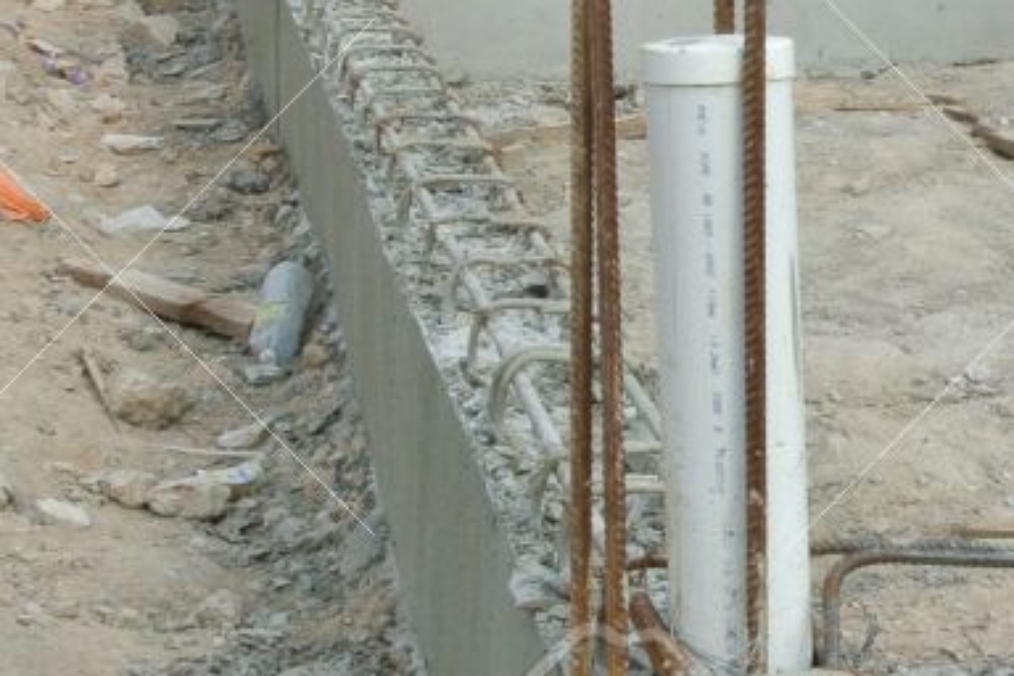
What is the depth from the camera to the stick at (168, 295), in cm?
545.0
